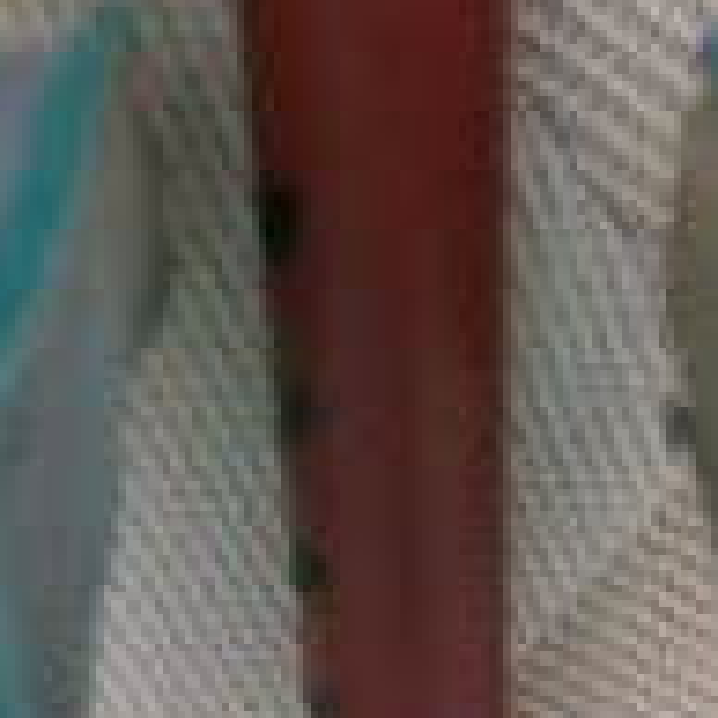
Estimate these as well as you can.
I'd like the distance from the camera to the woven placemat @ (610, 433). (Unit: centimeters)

It's roughly 10.7 cm from the lens.

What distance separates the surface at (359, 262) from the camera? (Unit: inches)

2.9 in, roughly.

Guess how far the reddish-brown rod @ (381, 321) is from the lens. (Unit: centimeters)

The depth is 7.7 cm.

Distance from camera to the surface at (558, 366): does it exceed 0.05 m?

yes

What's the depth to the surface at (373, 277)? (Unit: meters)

Somewhere near 0.075 m.

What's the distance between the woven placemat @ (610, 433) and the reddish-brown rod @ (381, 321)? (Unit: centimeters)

The distance is about 4.2 cm.

